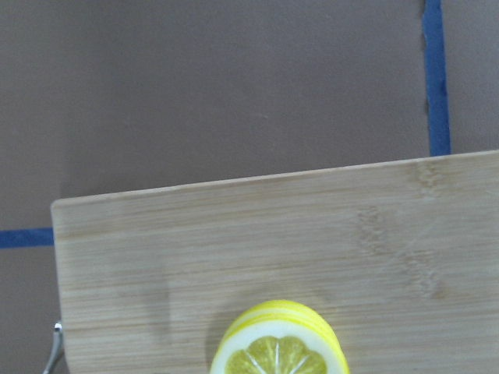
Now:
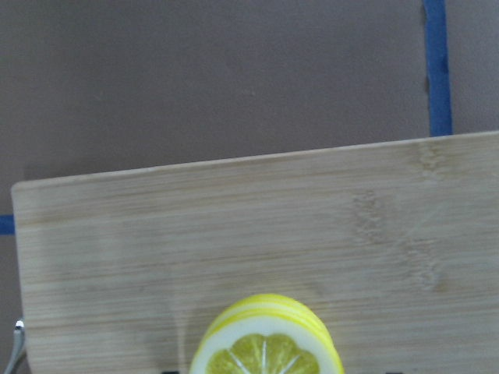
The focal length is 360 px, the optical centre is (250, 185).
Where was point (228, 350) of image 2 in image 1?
[245, 350]
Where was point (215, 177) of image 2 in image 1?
[232, 194]
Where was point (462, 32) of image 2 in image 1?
[460, 57]
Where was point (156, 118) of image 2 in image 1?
[178, 139]
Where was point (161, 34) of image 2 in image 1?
[181, 63]
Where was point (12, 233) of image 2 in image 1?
[52, 245]
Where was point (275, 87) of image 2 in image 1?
[286, 110]
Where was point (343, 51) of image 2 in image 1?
[348, 76]
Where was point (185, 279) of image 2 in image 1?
[205, 286]
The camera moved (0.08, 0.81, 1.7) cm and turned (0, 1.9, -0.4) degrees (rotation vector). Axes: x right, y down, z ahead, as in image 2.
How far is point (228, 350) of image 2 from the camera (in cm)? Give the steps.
In image 1: (245, 350)
Lens distortion: small
Without the rotation = (245, 350) rotated by (0, -1.9, 0.4) degrees = (232, 350)
Shift in x = 232 − 228 = 4 px, too small to triangulate
Depth ≈ 13.7 cm
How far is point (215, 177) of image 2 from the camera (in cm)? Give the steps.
In image 1: (232, 194)
Lens distortion: small
Without the rotation = (232, 194) rotated by (0, -1.9, 0.4) degrees = (220, 194)
Shift in y = 194 − 177 = 17 px
Pixels from centre = 194 − 185 = 9 px
Depth = (focal length × move down − pixels from centre × move ahead) ÷ shift = (360 × 0.81 − 9 × 1.7) ÷ 17 = (291.6 − 15.3) ÷ 17 = 276.3 ÷ 17 = 16.3 cm
